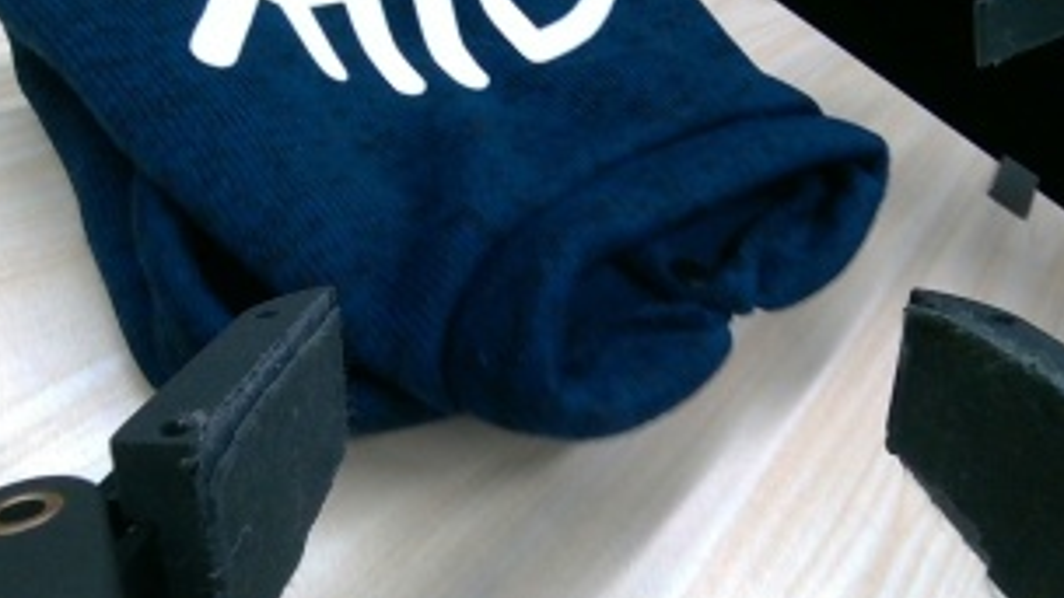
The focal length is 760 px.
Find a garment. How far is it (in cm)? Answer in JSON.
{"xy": [411, 103], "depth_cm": 19.2}
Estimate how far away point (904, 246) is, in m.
0.299
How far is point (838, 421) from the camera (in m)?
0.225
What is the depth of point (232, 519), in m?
0.068
